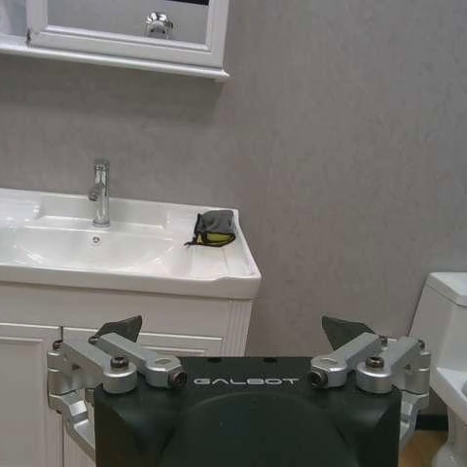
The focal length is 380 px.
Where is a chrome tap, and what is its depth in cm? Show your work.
Location: (98, 194)
Edges: (98, 160), (99, 226)
Size in pixels = √((99 - 98)² + (226 - 160)²) = 66 px
Physical size ≈ 19.0 cm
Distance from the camera = focal length × physical size / size in pixels = 380 × 19.0 / 66 = 109.4 cm
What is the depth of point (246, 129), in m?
1.11
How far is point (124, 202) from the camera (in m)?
1.13
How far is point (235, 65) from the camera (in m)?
1.05
